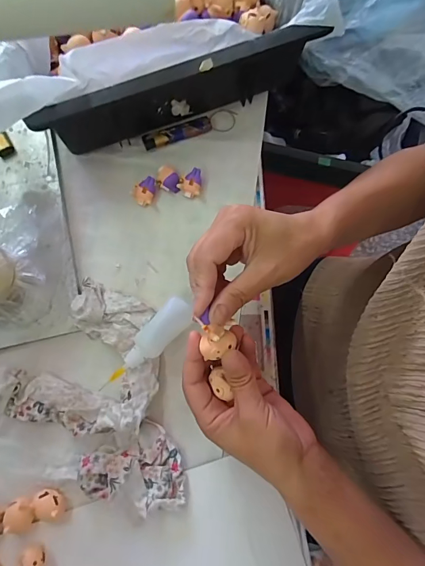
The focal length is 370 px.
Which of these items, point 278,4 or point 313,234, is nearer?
point 313,234

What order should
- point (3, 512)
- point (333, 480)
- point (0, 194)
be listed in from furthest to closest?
point (0, 194) → point (3, 512) → point (333, 480)

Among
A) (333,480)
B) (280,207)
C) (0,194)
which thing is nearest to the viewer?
(333,480)

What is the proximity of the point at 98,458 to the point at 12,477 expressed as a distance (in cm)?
9.4

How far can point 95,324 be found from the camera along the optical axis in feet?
1.244

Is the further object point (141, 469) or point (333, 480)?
point (141, 469)

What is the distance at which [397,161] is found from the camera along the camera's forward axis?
15.60 inches

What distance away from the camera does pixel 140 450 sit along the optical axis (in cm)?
34.5

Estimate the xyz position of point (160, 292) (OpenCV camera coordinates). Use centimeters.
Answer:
(-5.8, 1.1, 39.3)

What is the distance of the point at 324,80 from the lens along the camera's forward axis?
66.5 cm

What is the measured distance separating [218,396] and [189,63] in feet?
1.020

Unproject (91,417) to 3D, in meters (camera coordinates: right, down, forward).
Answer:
(-0.122, 0.135, 0.353)

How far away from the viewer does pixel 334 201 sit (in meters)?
0.335

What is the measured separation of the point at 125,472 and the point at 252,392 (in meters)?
0.150

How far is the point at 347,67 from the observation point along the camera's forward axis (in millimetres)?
627

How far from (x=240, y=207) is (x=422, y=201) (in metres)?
0.226

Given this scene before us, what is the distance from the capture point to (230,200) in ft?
1.405

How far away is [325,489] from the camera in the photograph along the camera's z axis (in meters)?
0.289

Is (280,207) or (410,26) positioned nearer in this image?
(410,26)

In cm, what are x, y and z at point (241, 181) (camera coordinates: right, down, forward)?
(3.1, -11.6, 43.4)

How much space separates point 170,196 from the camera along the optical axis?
421mm

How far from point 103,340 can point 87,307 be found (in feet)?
0.128

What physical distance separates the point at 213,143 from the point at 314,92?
333 millimetres
